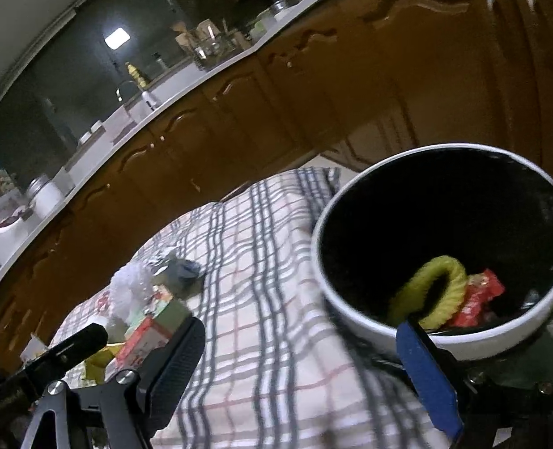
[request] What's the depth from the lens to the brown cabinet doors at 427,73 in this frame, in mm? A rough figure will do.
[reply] Approximately 450mm.
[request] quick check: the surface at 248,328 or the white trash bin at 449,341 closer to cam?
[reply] The white trash bin at 449,341.
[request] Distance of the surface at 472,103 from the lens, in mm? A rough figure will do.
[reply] Approximately 393mm.
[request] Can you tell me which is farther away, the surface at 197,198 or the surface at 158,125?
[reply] The surface at 197,198.
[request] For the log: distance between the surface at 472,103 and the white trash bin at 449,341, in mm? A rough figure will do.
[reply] Approximately 503mm.
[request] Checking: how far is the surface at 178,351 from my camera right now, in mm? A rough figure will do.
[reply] Approximately 85mm.
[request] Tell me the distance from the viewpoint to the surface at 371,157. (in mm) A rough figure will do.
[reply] Approximately 998mm.
